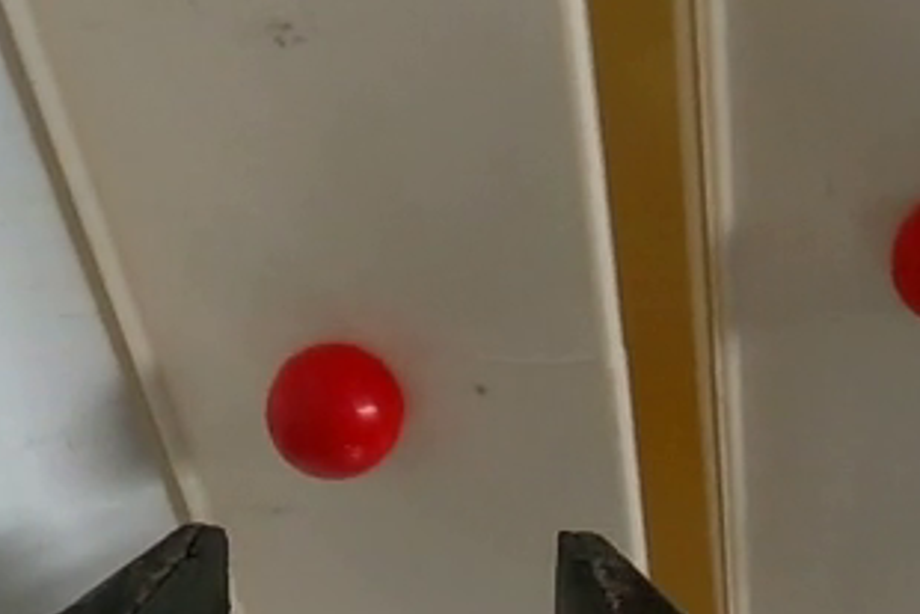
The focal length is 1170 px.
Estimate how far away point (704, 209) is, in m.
0.180
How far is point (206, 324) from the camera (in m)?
0.170
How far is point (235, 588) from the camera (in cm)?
20.4
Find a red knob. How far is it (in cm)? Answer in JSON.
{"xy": [336, 404], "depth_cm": 15.9}
